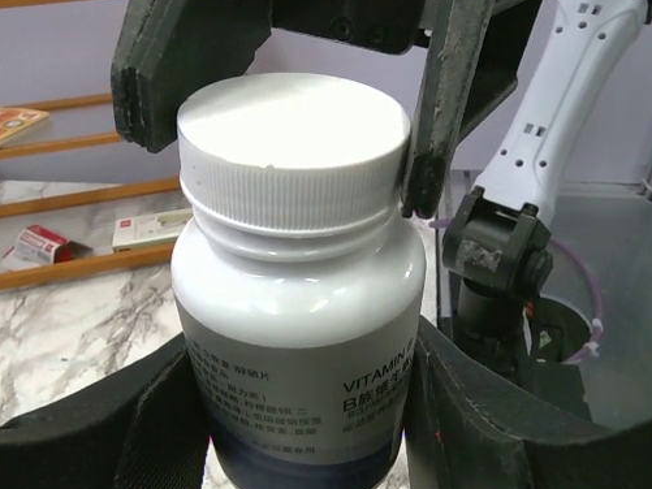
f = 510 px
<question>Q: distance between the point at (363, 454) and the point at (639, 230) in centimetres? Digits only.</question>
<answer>64.8</answer>
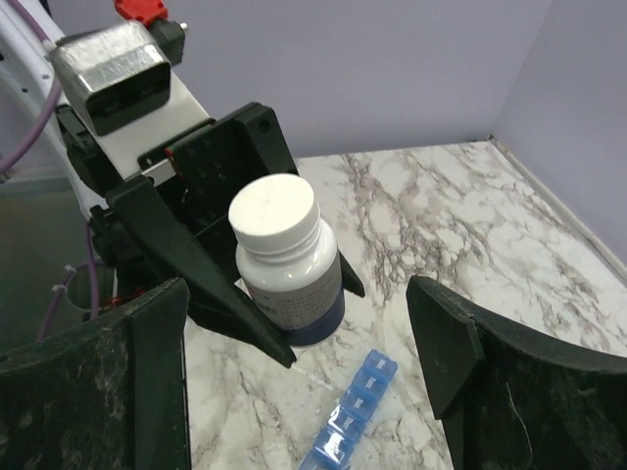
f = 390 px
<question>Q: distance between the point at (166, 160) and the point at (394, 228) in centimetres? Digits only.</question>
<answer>51.9</answer>
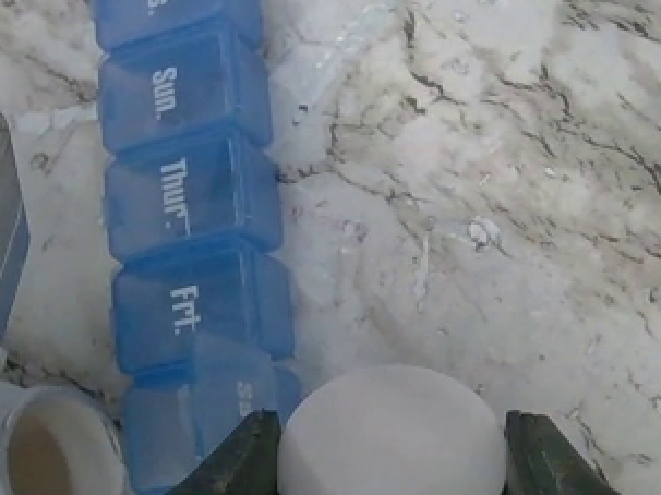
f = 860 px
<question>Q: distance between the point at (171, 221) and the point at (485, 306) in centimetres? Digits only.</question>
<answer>7.8</answer>
